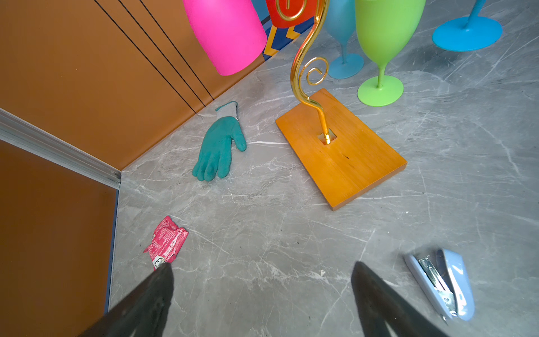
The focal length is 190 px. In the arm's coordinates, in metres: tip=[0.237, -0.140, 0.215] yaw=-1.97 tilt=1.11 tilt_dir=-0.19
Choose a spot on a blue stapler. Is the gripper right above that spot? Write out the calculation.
Blue stapler: at (444, 283)
Going straight down, the gripper lands at: (319, 292)
Gap right in the picture: about 0.131 m
Gap up in the picture: about 0.003 m
Picture right, in the arm's axes = (cos(yaw), sin(yaw)) = (cos(-1.97), sin(-1.97)) = (-0.389, -0.921)
Picture up, in the arm's axes = (-sin(yaw), cos(yaw)) = (0.921, -0.389)
Move = gap right * picture right + gap up * picture up = 0.131 * (-0.389, -0.921) + 0.003 * (0.921, -0.389) = (-0.048, -0.122) m
New position = tip + move = (0.237, -0.140) + (-0.048, -0.122) = (0.189, -0.262) m
Distance to move = sqrt((-0.048)^2 + (-0.122)^2) = 0.131 m
Lined up (within 0.02 m)? 0.131 >= 0.02, so no
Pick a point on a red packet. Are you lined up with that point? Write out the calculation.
Red packet: at (169, 235)
Going straight down, the gripper lands at: (319, 292)
Gap right in the picture: about -0.279 m
Gap up in the picture: about 0.096 m
Picture right, in the arm's axes = (cos(yaw), sin(yaw)) = (cos(-1.97), sin(-1.97)) = (-0.389, -0.921)
Picture up, in the arm's axes = (-sin(yaw), cos(yaw)) = (0.921, -0.389)
Move = gap right * picture right + gap up * picture up = -0.279 * (-0.389, -0.921) + 0.096 * (0.921, -0.389) = (0.197, 0.220) m
New position = tip + move = (0.237, -0.140) + (0.197, 0.220) = (0.434, 0.080) m
Distance to move = sqrt(0.197^2 + 0.220^2) = 0.295 m
Lined up (within 0.02 m)? 0.295 >= 0.02, so no
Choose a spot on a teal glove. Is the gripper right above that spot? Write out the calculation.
Teal glove: at (214, 162)
Going straight down, the gripper lands at: (319, 292)
Gap right in the picture: about -0.187 m
Gap up in the picture: about 0.233 m
Picture right, in the arm's axes = (cos(yaw), sin(yaw)) = (cos(-1.97), sin(-1.97)) = (-0.389, -0.921)
Picture up, in the arm's axes = (-sin(yaw), cos(yaw)) = (0.921, -0.389)
Move = gap right * picture right + gap up * picture up = -0.187 * (-0.389, -0.921) + 0.233 * (0.921, -0.389) = (0.287, 0.082) m
New position = tip + move = (0.237, -0.140) + (0.287, 0.082) = (0.524, -0.058) m
Distance to move = sqrt(0.287^2 + 0.082^2) = 0.298 m
Lined up (within 0.02 m)? 0.298 >= 0.02, so no
